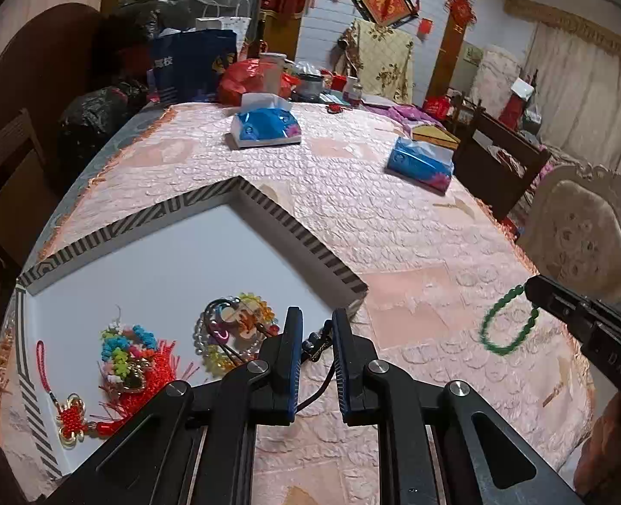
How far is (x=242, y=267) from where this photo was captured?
27.1cm

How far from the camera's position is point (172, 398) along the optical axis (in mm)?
61

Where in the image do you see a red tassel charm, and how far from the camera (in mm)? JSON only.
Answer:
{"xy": [162, 371], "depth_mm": 177}

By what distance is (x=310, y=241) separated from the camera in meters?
0.27

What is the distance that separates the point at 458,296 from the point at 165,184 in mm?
447

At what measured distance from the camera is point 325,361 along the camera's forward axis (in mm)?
215

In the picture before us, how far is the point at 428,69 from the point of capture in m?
2.52

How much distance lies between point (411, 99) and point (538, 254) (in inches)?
108.31

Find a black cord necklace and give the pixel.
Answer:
(318, 349)

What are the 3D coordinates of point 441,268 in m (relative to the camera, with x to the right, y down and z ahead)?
(0.173, 0.021, 0.318)

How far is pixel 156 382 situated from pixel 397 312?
239 mm

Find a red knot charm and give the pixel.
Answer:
(71, 418)

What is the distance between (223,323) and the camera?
0.21 m

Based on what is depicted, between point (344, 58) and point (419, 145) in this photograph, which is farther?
point (344, 58)

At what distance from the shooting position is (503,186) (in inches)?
29.42

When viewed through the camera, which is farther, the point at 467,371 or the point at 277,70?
the point at 277,70

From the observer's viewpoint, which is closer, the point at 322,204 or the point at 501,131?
the point at 322,204

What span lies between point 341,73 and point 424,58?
116.7cm

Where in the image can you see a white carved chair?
(585, 244)

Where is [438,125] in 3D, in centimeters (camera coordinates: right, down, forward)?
(137.1, -136.9, 236.5)

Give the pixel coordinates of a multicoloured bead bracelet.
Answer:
(232,330)

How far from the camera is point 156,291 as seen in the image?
0.23 metres
